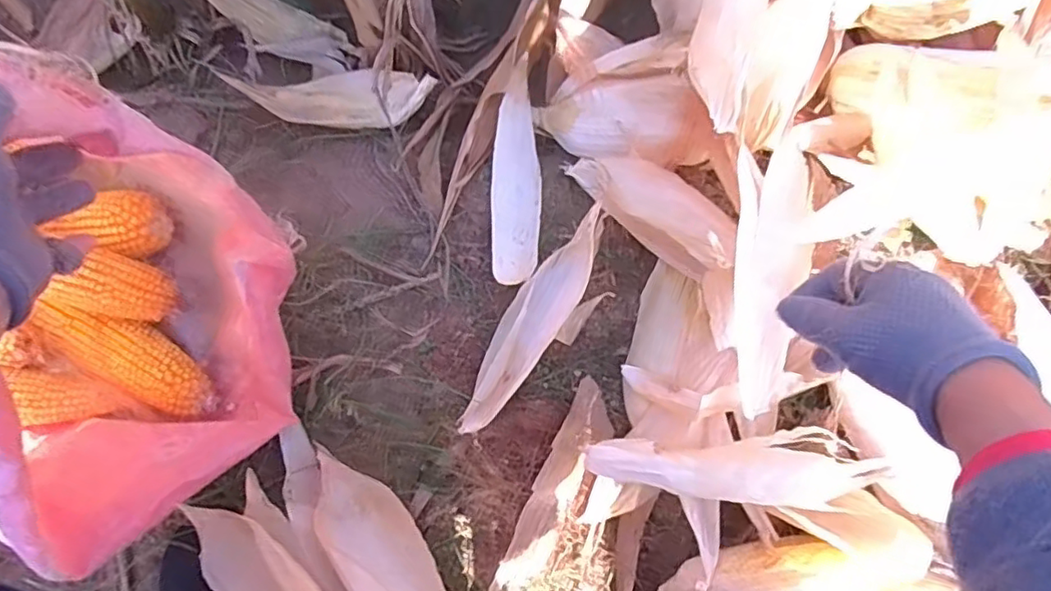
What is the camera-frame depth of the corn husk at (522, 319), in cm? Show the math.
Opposite edges: (601, 206), (461, 434)
True span across the line of sight: about 25.3 cm
Apparent span = sqrt((601 - 461)^2 + (434 - 206)^2) = 268 px
Focal length: about 610 px
Distance from the camera = focal length * true span / apparent span = 610 * 25.3 / 268 = 57.6 cm
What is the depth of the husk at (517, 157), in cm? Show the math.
Opposite edges: (518, 61), (517, 284)
True span across the line of sight: about 22.4 cm
Apparent span = sqrt((518 - 517)^2 + (284 - 61)^2) = 223 px
Distance from the camera = focal length * true span / apparent span = 610 * 22.4 / 223 = 61.3 cm
